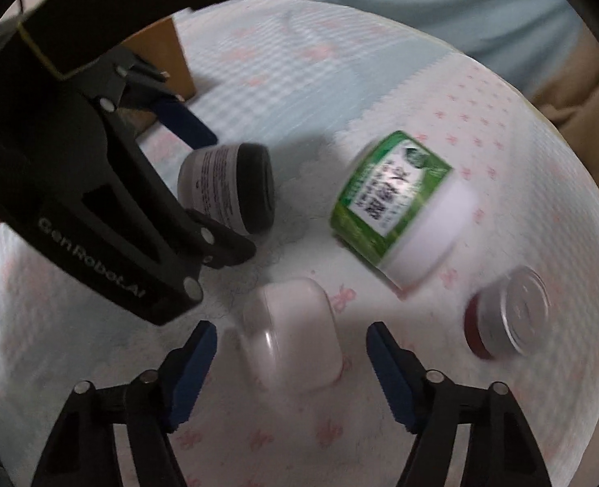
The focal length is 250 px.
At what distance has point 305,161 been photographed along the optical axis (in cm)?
15.7

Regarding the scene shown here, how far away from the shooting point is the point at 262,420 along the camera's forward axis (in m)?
0.100

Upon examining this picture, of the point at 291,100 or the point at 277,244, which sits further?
the point at 291,100

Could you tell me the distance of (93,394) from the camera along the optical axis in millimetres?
52

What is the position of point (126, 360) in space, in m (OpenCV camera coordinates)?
(-0.099, 0.066, 0.106)

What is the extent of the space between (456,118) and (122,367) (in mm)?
330

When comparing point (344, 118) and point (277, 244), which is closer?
point (277, 244)

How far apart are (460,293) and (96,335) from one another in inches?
8.75

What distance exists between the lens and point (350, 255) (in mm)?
132

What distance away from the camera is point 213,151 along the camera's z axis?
110mm

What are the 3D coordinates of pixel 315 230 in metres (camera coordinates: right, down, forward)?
(0.009, -0.007, 0.138)

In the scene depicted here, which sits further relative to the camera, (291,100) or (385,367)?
(291,100)

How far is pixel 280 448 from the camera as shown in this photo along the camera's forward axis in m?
0.094

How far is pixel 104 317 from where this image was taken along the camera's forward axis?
11.5cm

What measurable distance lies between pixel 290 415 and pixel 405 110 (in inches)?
9.35

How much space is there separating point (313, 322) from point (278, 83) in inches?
7.97

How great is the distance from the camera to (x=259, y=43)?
9.50 inches

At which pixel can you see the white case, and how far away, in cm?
(293, 337), 11.4 cm
